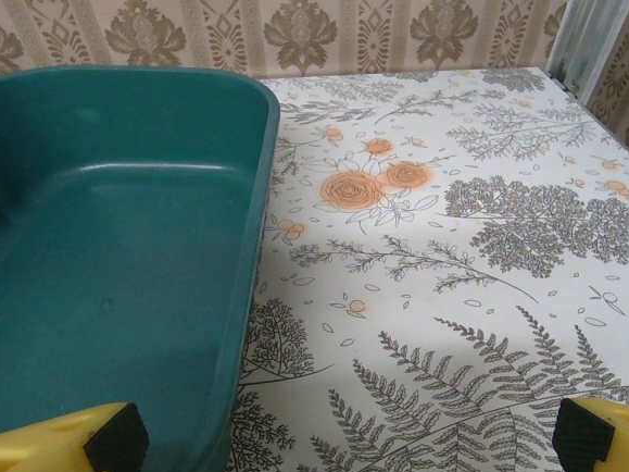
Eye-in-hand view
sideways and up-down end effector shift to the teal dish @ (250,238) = 3.4 centimetres to the left; 1.6 centimetres up
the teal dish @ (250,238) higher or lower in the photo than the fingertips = higher
